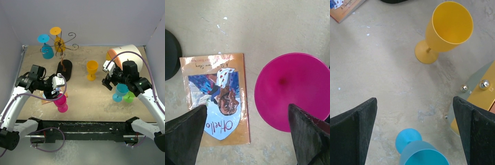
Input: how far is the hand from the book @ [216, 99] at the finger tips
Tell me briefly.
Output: Roughly 192 millimetres.
